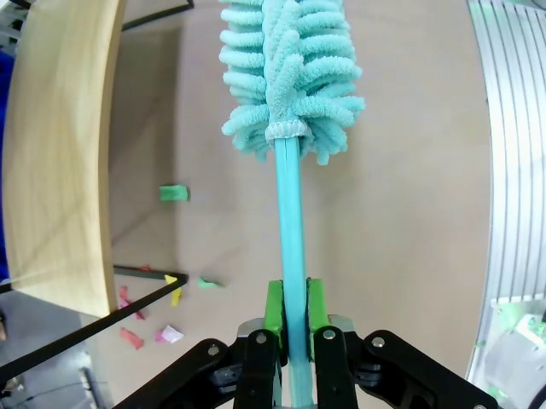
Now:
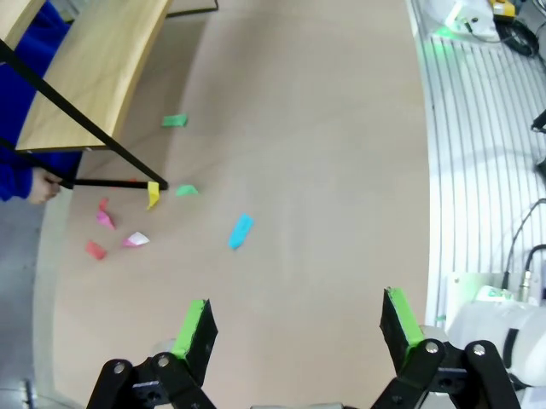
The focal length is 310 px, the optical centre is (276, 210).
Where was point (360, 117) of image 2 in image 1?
[411, 172]
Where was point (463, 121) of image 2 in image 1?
[521, 118]
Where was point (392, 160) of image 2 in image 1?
[449, 230]
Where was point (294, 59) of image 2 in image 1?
hidden
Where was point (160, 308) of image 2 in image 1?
hidden
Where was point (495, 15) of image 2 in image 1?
out of view
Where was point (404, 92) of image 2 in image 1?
[466, 125]
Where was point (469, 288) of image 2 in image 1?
[511, 316]
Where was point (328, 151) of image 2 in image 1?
[371, 226]
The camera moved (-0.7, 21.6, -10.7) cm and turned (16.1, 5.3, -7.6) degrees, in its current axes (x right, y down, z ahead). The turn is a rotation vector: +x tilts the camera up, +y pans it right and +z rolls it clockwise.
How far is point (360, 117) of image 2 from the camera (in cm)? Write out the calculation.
In image 1: (411, 172)
Lens distortion: too large to triangulate
Depth ≈ 45.5 cm
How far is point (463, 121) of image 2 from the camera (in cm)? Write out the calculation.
In image 1: (521, 118)
Lens distortion: too large to triangulate
Depth ≈ 58.5 cm
